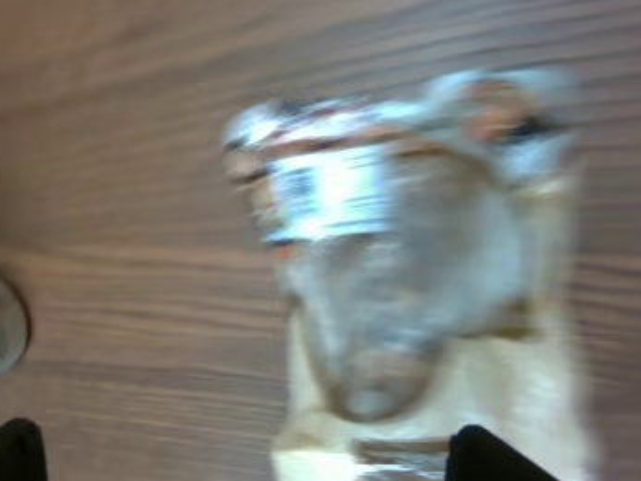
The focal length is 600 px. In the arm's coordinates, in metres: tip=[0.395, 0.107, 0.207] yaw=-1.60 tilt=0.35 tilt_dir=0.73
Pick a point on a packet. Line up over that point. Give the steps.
Packet: at (410, 193)
Where the gripper would land: (360, 241)
Offset right in the image ≈ 0.021 m
Offset up in the image ≈ 0.023 m
Image right, in the arm's axes = (cos(yaw), sin(yaw)) = (cos(-1.60), sin(-1.60)) = (-0.029, -1.000)
Image up, in the arm's axes = (-sin(yaw), cos(yaw)) = (1.000, -0.029)
Move = offset right × image right + offset up × image up = 0.021 × (-0.029, -1.000) + 0.023 × (1.000, -0.029) = (0.022, -0.022) m
Target = tip + move = (0.395, 0.107) + (0.022, -0.022) = (0.417, 0.085) m
Distance to move = √(0.022² + (-0.022)²) = 0.031 m
Lined up before the move (within 0.02 m)? 0.031 ≥ 0.02, so no
